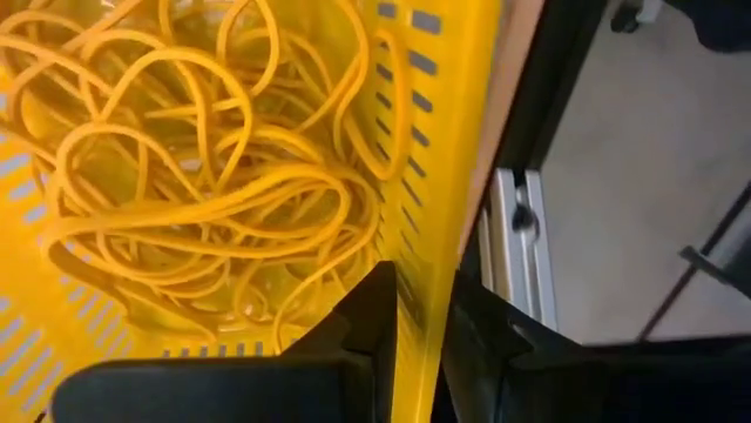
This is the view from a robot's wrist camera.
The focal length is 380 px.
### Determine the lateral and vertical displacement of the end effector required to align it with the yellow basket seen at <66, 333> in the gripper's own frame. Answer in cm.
It's 12.7 centimetres left and 3.4 centimetres down.

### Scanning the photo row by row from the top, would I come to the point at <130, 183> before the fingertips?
Yes.

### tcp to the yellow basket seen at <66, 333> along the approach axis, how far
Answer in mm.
20 millimetres more.

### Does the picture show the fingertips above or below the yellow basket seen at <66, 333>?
In the picture, the fingertips are above the yellow basket seen at <66, 333>.

